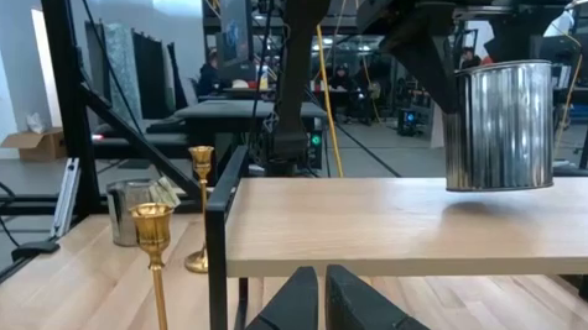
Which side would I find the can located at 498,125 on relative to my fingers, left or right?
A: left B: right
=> B
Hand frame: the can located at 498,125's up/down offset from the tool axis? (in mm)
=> Up 14 millimetres.
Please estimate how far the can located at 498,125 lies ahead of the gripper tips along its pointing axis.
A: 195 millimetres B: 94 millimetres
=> A
